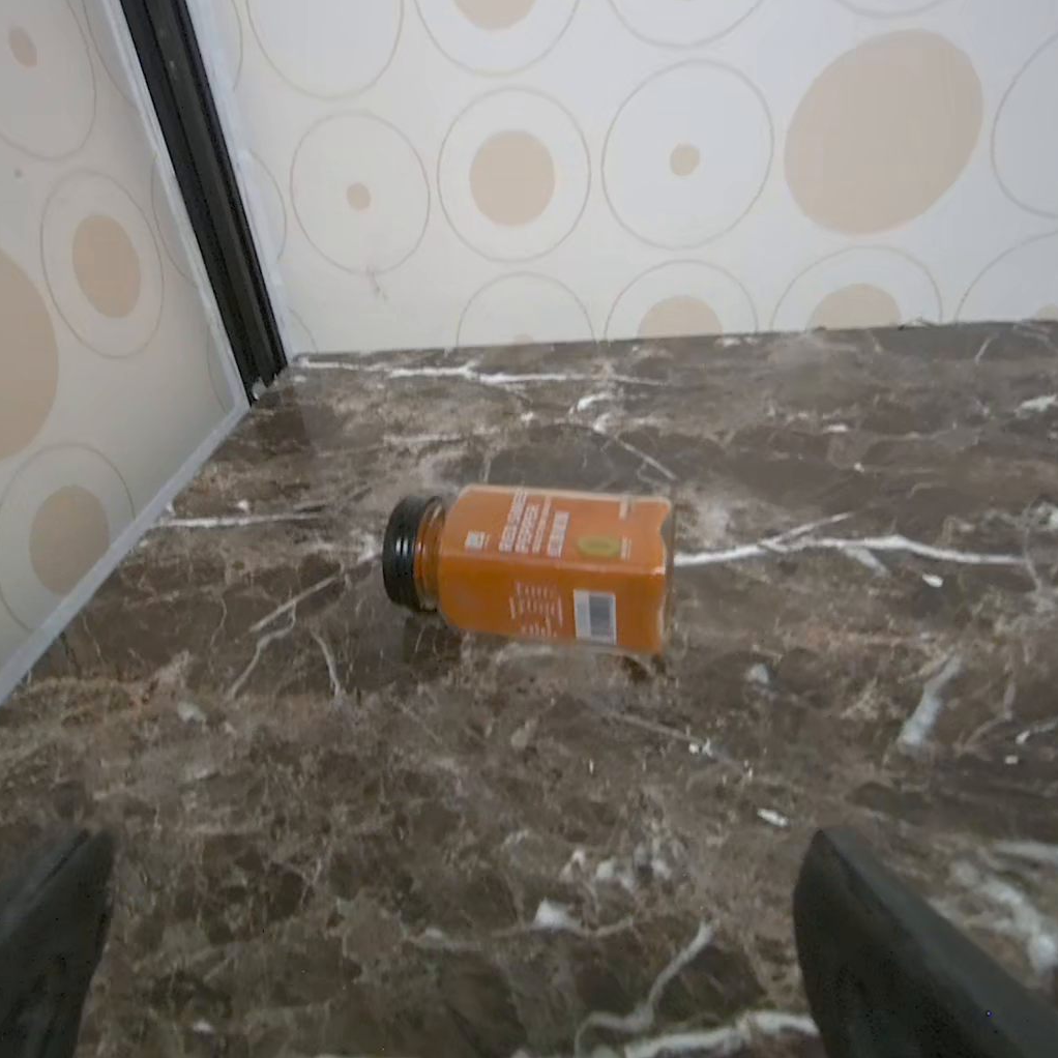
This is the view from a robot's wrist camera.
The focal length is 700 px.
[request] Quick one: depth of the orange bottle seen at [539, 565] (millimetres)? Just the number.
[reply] 243
